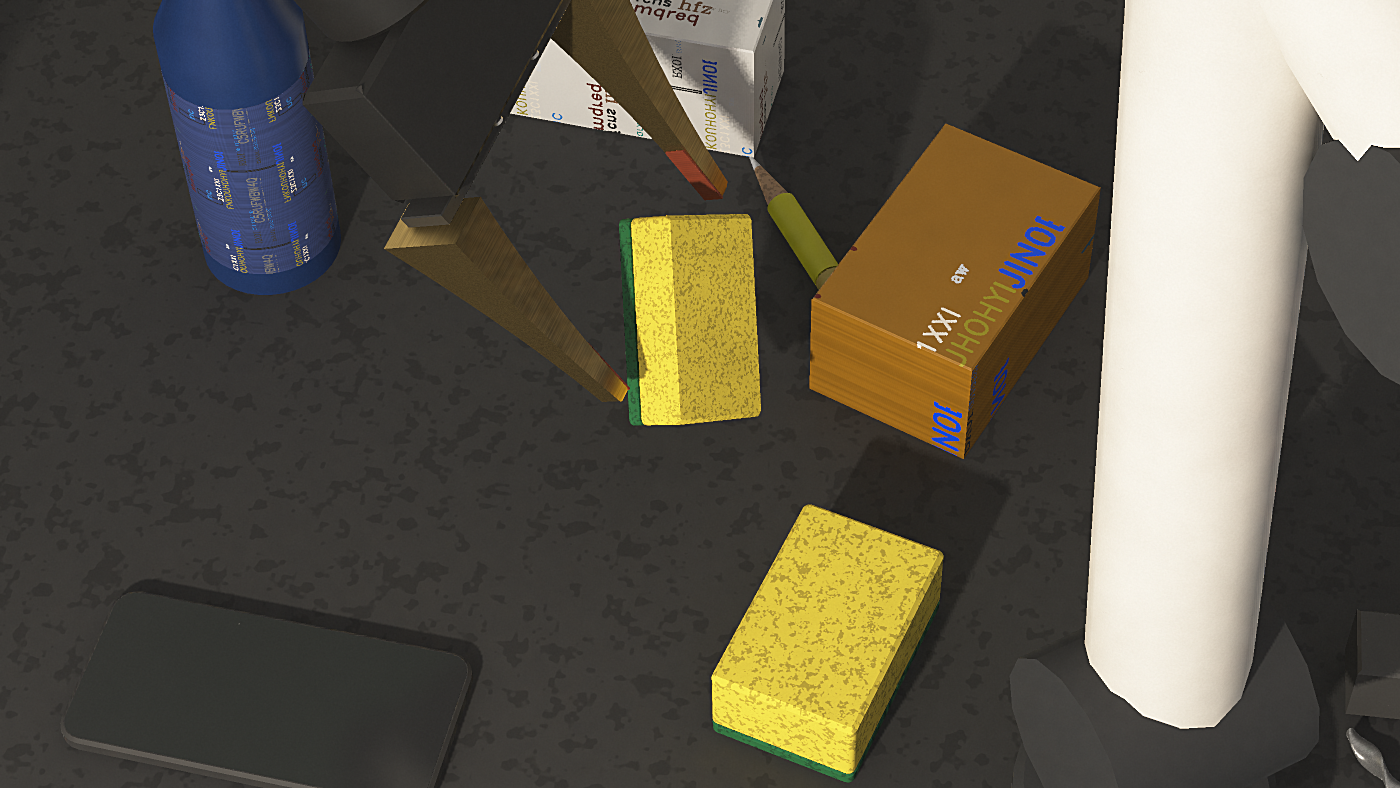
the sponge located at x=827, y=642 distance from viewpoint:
114.6 centimetres
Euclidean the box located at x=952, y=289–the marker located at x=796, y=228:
11.6 centimetres
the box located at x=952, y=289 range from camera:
123.1 centimetres
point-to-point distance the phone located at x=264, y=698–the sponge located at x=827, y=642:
23.5 centimetres
